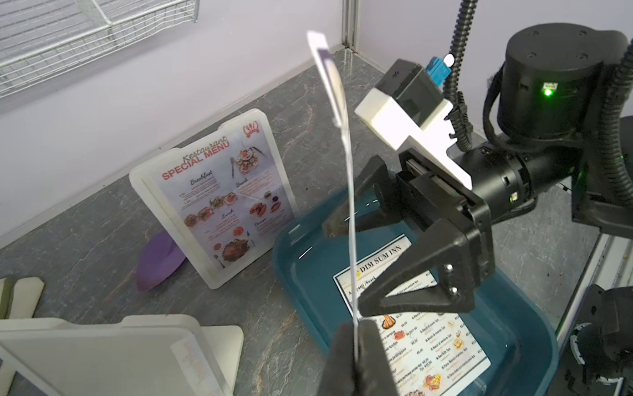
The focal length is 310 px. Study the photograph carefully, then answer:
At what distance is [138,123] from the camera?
62.1 centimetres

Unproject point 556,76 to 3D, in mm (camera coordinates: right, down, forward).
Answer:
(132, -63, 150)

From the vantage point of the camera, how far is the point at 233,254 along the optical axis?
1.620 feet

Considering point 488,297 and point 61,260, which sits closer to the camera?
point 488,297

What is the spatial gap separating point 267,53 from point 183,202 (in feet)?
1.491

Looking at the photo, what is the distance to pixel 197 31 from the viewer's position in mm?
584

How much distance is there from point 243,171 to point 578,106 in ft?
1.221

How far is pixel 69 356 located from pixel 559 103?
0.430 meters

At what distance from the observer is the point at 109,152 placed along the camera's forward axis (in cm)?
61.8

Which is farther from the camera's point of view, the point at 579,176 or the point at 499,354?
the point at 499,354

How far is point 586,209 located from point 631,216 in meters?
0.024

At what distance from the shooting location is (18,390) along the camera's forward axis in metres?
0.463

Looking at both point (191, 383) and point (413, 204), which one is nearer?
point (413, 204)

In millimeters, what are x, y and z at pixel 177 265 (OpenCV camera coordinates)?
(-213, 95, 521)

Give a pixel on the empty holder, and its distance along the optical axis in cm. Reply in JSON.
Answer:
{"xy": [107, 370], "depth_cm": 33.2}

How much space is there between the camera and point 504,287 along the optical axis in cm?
42.3

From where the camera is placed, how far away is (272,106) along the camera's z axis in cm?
72.2

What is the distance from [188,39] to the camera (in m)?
0.584
